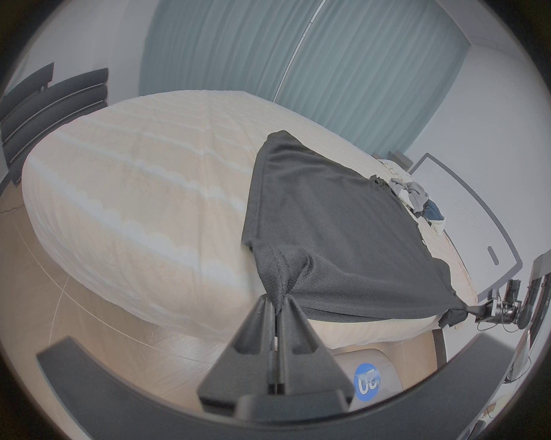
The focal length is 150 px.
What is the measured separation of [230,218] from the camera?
0.476 ft

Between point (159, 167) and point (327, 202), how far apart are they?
0.24 m

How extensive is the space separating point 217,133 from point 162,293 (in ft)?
0.93

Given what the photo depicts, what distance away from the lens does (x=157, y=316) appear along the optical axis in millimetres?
118

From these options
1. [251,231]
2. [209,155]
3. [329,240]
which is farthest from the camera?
[209,155]

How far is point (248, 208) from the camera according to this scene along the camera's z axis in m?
0.16

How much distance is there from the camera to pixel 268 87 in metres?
1.14

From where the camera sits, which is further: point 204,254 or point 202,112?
point 202,112

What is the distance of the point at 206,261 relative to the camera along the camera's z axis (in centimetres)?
11.3

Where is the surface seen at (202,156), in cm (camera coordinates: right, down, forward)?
(-10.4, -9.3, 19.2)

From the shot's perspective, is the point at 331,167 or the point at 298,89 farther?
the point at 298,89

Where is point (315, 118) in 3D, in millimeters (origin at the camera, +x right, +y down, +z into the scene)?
(418, -1057, 1334)

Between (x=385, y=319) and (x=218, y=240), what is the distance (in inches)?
9.17

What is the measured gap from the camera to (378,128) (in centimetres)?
132.2

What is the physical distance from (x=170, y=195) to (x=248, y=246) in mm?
95

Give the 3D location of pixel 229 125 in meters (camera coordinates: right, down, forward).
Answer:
(-0.107, -0.223, 0.307)

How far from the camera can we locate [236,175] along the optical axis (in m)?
0.19

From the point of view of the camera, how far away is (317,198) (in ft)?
0.74

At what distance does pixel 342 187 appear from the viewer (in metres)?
0.29

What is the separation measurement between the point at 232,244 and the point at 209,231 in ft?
0.08

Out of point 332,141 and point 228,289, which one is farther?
point 332,141

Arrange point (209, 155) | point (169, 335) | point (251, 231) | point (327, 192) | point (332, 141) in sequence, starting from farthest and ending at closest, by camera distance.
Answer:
point (332, 141)
point (169, 335)
point (327, 192)
point (209, 155)
point (251, 231)

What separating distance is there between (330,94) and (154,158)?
5.521ft
